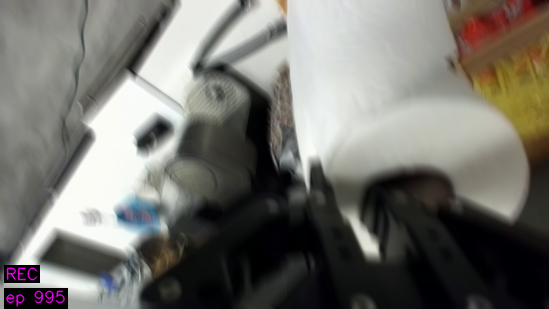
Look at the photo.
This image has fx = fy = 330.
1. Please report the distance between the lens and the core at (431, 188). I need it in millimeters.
The depth is 146 mm.
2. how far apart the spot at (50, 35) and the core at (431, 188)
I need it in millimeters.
Around 2176 mm, point to point.
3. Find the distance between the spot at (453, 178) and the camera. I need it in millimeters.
The spot at (453, 178) sits about 145 mm away.
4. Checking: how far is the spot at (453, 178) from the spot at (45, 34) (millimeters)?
Around 2192 mm.
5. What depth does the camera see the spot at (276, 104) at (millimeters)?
Its depth is about 776 mm.
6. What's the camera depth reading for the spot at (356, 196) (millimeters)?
151 mm from the camera.
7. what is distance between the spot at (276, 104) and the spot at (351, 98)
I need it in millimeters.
642 mm
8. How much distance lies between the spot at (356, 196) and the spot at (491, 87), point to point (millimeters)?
About 449 mm, straight-line.
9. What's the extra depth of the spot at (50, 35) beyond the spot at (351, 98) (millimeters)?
The spot at (50, 35) sits 1641 mm further back.
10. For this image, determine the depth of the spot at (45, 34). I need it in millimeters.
Somewhere near 1775 mm.
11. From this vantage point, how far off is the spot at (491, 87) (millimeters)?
Approximately 479 mm.
